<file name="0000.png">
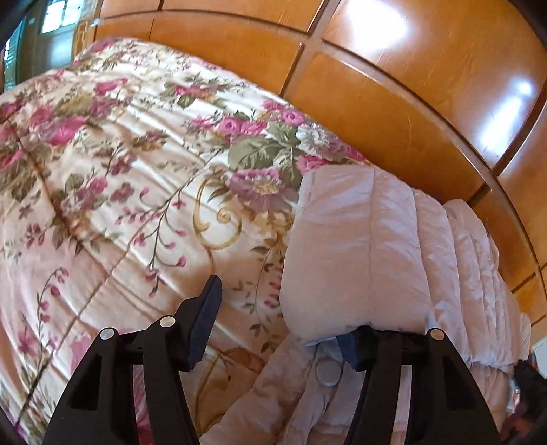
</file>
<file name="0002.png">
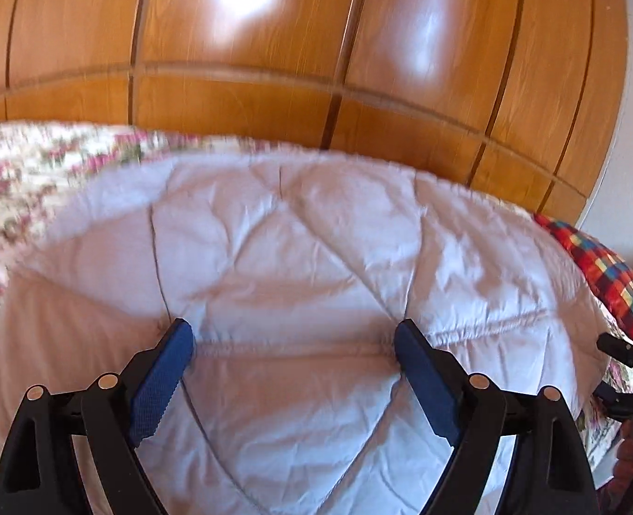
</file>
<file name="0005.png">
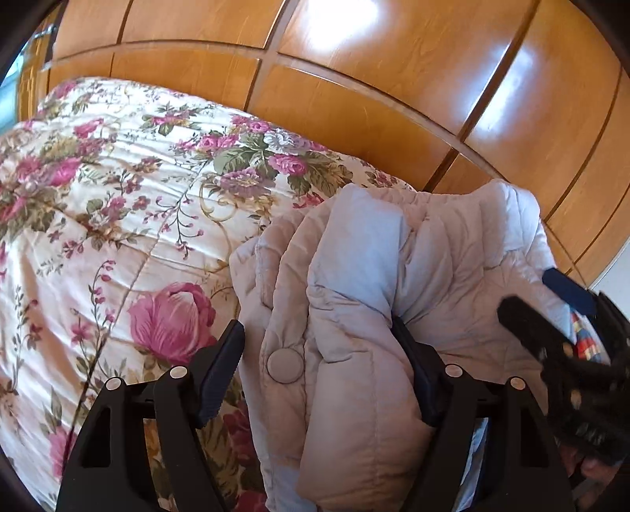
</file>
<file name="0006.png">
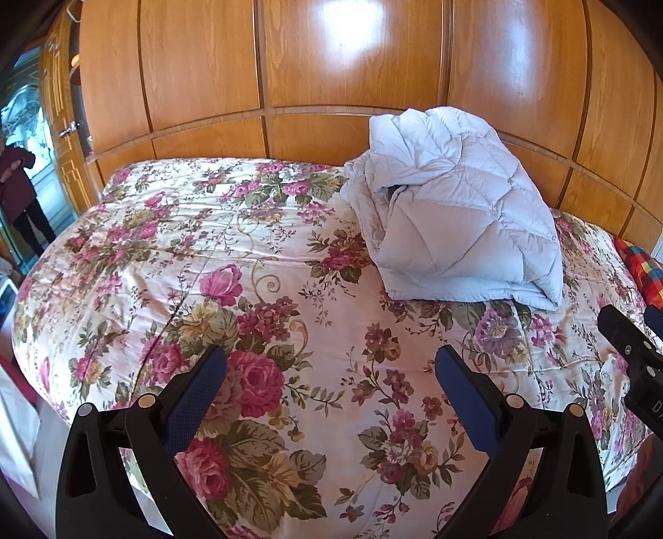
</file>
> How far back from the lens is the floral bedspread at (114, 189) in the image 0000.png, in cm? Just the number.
12.8
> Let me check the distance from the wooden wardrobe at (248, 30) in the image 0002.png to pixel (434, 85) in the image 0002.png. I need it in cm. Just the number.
38.0
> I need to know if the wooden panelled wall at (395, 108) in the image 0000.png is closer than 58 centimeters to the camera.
Yep
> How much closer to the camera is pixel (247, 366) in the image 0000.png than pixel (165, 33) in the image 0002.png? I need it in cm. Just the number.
25.0
